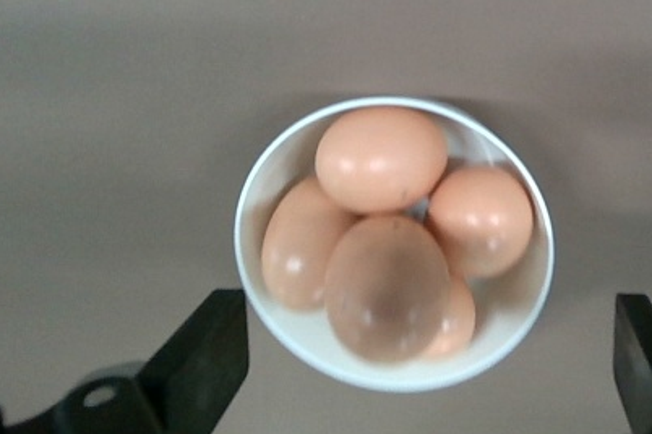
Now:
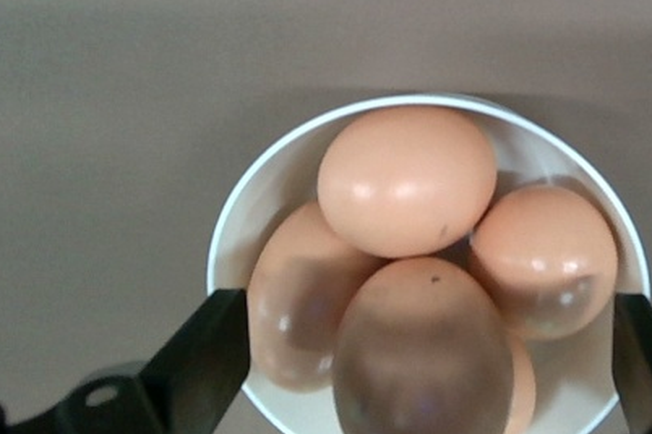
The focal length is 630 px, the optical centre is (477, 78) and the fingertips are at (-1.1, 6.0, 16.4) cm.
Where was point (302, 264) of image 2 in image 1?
[303, 220]
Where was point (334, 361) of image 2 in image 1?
[326, 288]
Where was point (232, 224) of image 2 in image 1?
[253, 190]
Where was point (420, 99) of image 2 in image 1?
[393, 101]
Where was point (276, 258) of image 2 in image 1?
[285, 215]
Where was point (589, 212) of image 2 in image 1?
[515, 187]
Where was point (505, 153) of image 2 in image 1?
[456, 142]
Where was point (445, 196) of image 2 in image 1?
[406, 171]
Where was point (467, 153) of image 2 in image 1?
[425, 141]
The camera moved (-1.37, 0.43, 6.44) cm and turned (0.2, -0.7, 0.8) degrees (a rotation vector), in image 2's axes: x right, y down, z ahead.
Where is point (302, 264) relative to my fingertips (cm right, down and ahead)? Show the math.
In image 1: (303, 220)
Lens distortion: small
Without the rotation = (303, 220) rotated by (-0.2, 0.7, -0.8) degrees = (313, 224)
Parallax in y = 224 − 264 = -40 px
Pixels from centre = 224 − 78 = 146 px
Depth = (focal length × move down − pixels from centre × move ahead) ÷ parallax = (630 × 0.43 − 146 × 6.44) ÷ (-40) = (270.9 − 940.24) ÷ (-40) = -669.34 ÷ (-40) = 16.7 cm
Right of the camera = (x − centre x) × depth ÷ focal length = (302 − 477) × 16.7 ÷ 630 = -4.6 cm
Down from the camera = (y − centre y) × depth ÷ focal length = (264 − 78) × 16.7 ÷ 630 = 4.9 cm
Offset = (right, down, depth) − fingertips = (-4.6, 4.9, 16.7) − (-1.1, 6.0, 16.4) = (-3.5, -1.1, 0.3) cm
If I closed now, would that point be between the fingertips? maybe
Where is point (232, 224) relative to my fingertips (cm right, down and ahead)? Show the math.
In image 1: (253, 190)
Lens distortion: small
Without the rotation = (253, 190) rotated by (-0.2, 0.7, -0.8) degrees = (263, 195)
Parallax in x = 263 − 232 = 31 px
Pixels from centre = 263 − 477 = -214 px
Depth = (focal length × move right − pixels from centre × move ahead) ÷ parallax = (630 × (-1.37) − (-214) × 6.44) ÷ 31 = (-863.1 − (-1378.16)) ÷ 31 = 515.06 ÷ 31 = 16.6 cm
Right of the camera = (x − centre x) × depth ÷ focal length = (232 − 477) × 16.6 ÷ 630 = -6.5 cm
Down from the camera = (y − centre y) × depth ÷ focal length = (224 − 78) × 16.6 ÷ 630 = 3.8 cm
Offset = (right, down, depth) − fingertips = (-6.5, 3.8, 16.6) − (-1.1, 6.0, 16.4) = (-5.4, -2.2, 0.2) cm
If I closed now, would that point be between the fingertips? no
